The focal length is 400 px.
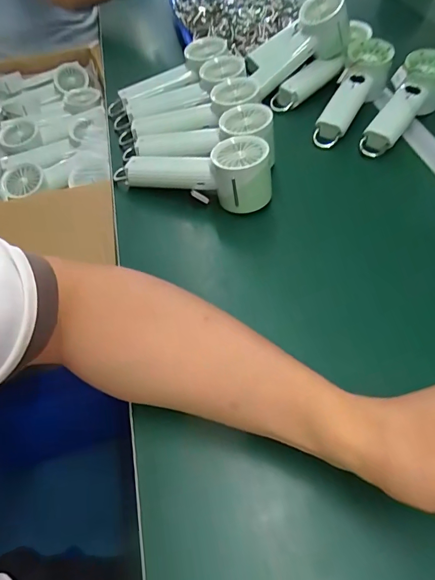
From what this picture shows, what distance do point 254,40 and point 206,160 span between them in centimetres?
33.3

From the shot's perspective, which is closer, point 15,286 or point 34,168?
point 15,286

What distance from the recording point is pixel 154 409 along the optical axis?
312 millimetres

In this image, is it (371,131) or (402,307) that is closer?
(402,307)

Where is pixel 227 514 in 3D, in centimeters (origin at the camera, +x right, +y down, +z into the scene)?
(0.7, 15.7, 27.7)

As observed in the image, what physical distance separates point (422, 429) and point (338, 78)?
0.524m

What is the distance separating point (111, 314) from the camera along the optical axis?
29.3 cm

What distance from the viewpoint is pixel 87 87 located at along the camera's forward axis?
68.0 centimetres

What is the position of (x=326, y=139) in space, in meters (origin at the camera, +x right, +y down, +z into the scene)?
(0.146, -0.200, 0.528)

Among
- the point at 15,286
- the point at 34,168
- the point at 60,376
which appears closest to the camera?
the point at 15,286

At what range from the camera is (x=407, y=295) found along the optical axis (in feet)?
1.469

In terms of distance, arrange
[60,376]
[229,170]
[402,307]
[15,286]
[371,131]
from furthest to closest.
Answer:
[60,376] > [371,131] > [402,307] > [229,170] > [15,286]

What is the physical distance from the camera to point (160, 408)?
310 mm

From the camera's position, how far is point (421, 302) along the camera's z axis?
0.445 meters

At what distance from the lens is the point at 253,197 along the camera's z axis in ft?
1.422

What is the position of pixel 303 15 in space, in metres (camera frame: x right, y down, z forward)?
(0.123, -0.389, 0.562)

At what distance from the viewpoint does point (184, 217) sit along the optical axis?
46.9 centimetres

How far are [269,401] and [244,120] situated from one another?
336 mm

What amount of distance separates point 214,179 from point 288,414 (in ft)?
0.947

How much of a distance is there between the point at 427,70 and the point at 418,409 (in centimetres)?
51.8

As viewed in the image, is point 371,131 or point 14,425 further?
point 14,425

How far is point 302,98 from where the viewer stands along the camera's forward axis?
58.1 cm

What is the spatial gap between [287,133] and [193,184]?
182 mm
